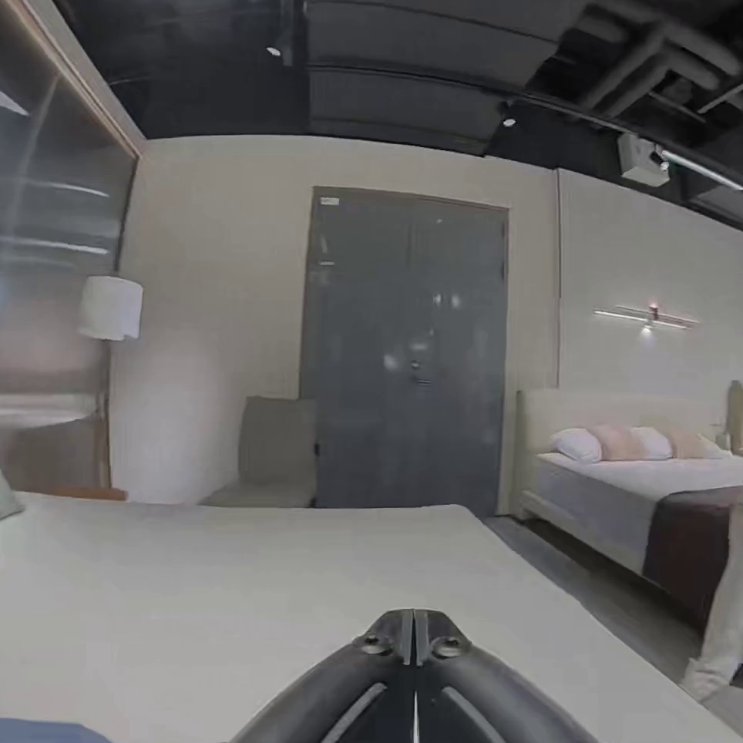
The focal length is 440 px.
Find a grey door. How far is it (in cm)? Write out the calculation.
Location: (408, 350)
Endpoints: (300, 345), (507, 356)
Span in the image = sqrt((507 - 300)^2 + (356 - 345)^2) = 207 px
True span: about 145.3 cm
Distance from the camera = focal length * true span / span in the image = 440 * 145.3 / 207 = 308.9 cm
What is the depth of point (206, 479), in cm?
267.3
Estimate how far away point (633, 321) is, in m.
3.31
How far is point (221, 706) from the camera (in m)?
0.42
